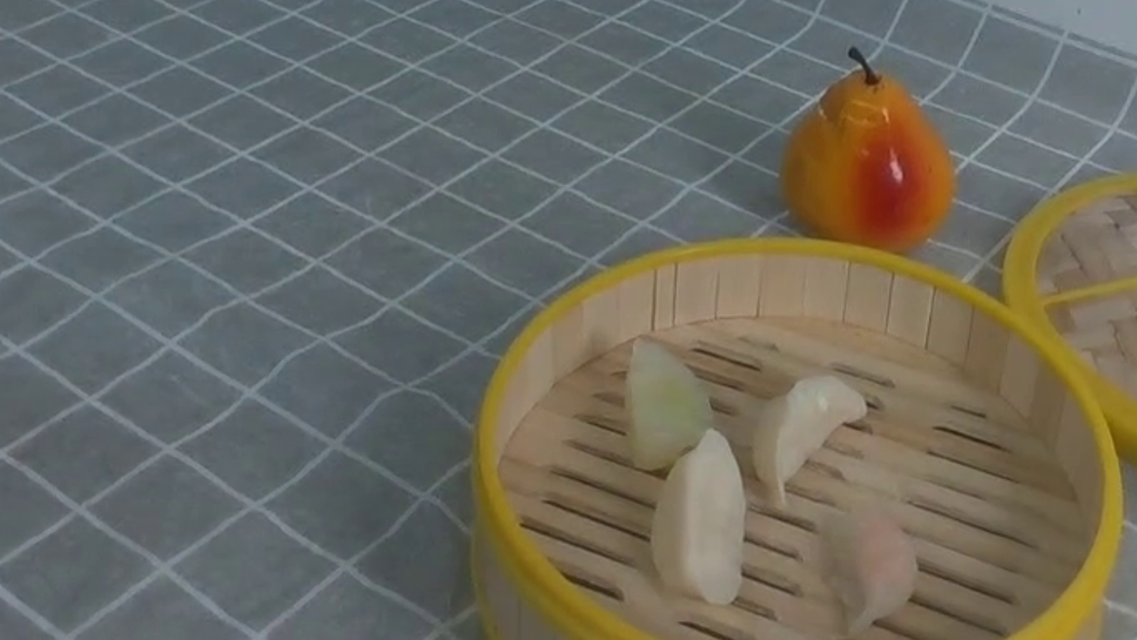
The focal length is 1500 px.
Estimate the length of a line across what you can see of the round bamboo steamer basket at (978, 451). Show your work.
Actual size ≈ 21.5 cm
Edge pixels: (474, 481), (1119, 481)
Size in the image = 1119 − 474 = 645 px
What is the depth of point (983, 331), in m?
0.589
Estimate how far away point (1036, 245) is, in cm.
69.9
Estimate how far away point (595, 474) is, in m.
0.545
